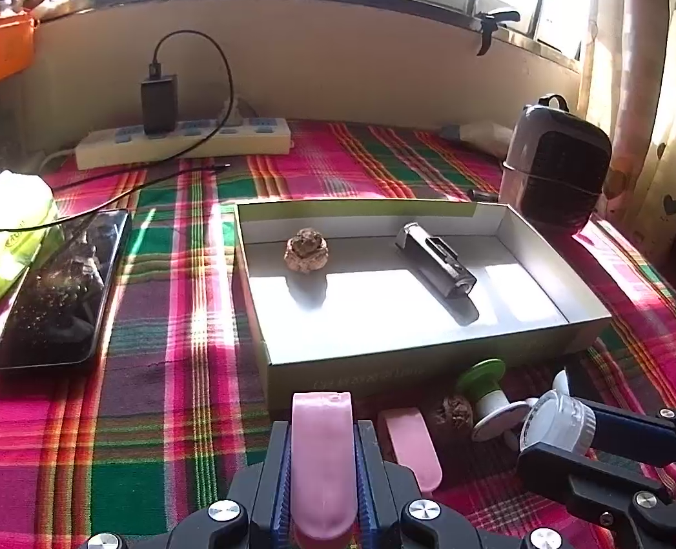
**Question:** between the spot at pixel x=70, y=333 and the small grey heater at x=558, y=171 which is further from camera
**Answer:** the small grey heater at x=558, y=171

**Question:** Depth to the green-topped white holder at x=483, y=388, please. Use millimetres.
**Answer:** about 187 millimeters

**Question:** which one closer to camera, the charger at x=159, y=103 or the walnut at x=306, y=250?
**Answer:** the walnut

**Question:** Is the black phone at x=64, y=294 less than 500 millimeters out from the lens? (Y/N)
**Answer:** Y

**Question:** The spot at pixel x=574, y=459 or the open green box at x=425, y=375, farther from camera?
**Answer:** the open green box at x=425, y=375

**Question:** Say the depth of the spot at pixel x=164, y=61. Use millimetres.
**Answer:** about 457 millimeters

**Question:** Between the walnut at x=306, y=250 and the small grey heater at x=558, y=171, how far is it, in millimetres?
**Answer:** about 275 millimeters

